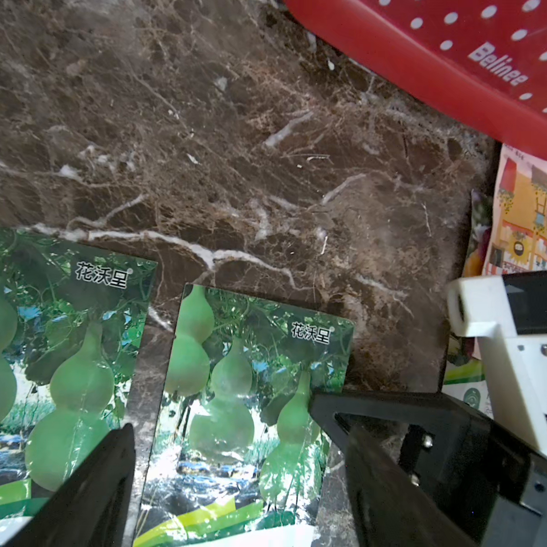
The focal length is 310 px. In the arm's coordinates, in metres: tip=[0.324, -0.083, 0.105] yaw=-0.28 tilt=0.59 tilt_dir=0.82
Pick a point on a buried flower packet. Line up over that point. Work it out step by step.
Buried flower packet: pixel (478, 222)
Spot straight below the gripper: (191, 370)
Offset right in the image ≈ 0.230 m
Offset up in the image ≈ 0.095 m
Image right, in the arm's axes = (cos(yaw), sin(yaw)) = (cos(-0.28), sin(-0.28)) = (0.961, -0.276)
Image up, in the arm's axes = (-sin(yaw), cos(yaw)) = (0.276, 0.961)
Move = offset right × image right + offset up × image up = 0.230 × (0.961, -0.276) + 0.095 × (0.276, 0.961) = (0.247, 0.028) m
Target = tip + move = (0.324, -0.083) + (0.247, 0.028) = (0.571, -0.055) m
Distance to move = √(0.247² + 0.028²) = 0.249 m
Lined up before the move (within 0.02 m)? 0.249 ≥ 0.02, so no
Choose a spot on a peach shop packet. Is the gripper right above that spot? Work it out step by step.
Peach shop packet: pixel (533, 213)
Spot straight below the gripper: (191, 370)
Offset right in the image ≈ 0.288 m
Offset up in the image ≈ 0.105 m
Image right, in the arm's axes = (cos(yaw), sin(yaw)) = (cos(-0.28), sin(-0.28)) = (0.961, -0.276)
Image up, in the arm's axes = (-sin(yaw), cos(yaw)) = (0.276, 0.961)
Move = offset right × image right + offset up × image up = 0.288 × (0.961, -0.276) + 0.105 × (0.276, 0.961) = (0.306, 0.021) m
Target = tip + move = (0.324, -0.083) + (0.306, 0.021) = (0.630, -0.062) m
Distance to move = √(0.306² + 0.021²) = 0.307 m
Lined up (within 0.02 m)? 0.307 ≥ 0.02, so no
